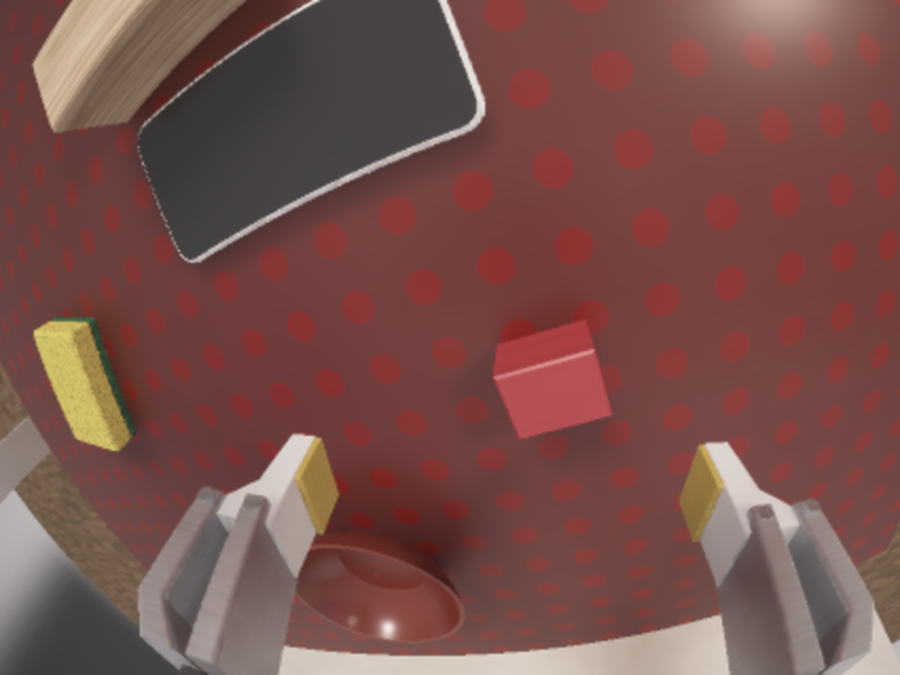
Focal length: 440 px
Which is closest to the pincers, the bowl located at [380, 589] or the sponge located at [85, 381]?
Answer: The bowl.
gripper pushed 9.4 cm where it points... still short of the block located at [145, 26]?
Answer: No.
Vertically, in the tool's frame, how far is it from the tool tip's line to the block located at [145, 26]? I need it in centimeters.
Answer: Up by 15.0 cm.
